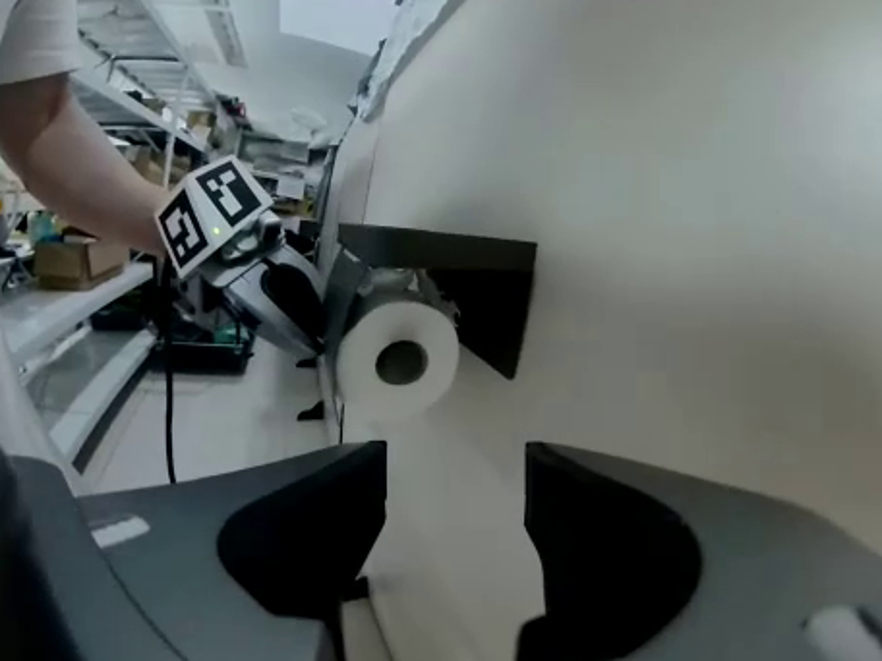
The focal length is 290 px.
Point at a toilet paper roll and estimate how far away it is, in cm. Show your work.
Position in the image: (397, 358)
Edge pixels: (337, 356), (457, 356)
Size in the image = 457 - 337 = 120 px
Physical size ≈ 8.4 cm
Distance from the camera = focal length * physical size / size in the image = 290 * 8.4 / 120 = 20.3 cm
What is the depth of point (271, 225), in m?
0.240
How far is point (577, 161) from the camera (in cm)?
15.8
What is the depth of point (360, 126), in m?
1.154
